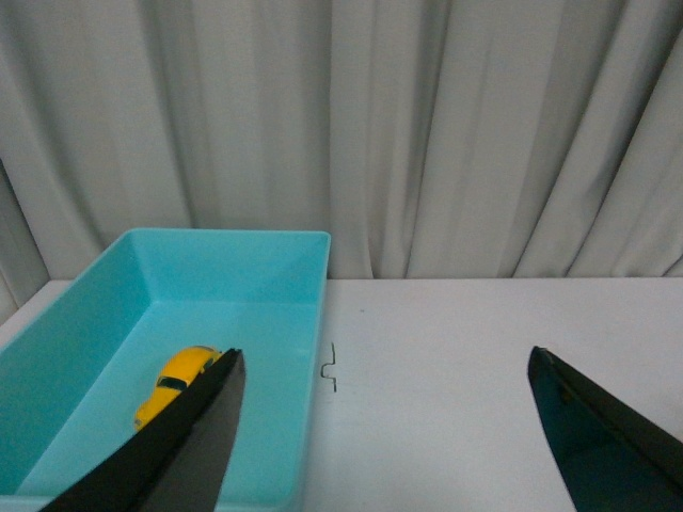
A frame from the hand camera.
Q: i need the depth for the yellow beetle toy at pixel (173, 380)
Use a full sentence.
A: The distance between the lens and the yellow beetle toy at pixel (173, 380) is 37.7cm.
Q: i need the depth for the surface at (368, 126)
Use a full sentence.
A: The distance between the lens and the surface at (368, 126) is 46.7cm.
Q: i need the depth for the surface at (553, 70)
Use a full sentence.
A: The distance between the lens and the surface at (553, 70) is 45.1cm.
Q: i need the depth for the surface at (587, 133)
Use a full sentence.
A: The distance between the lens and the surface at (587, 133) is 47.4cm.
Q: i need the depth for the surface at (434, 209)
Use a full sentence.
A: The distance between the lens and the surface at (434, 209) is 53.3cm.
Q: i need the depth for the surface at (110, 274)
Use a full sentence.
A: The distance between the lens and the surface at (110, 274) is 46.4cm.
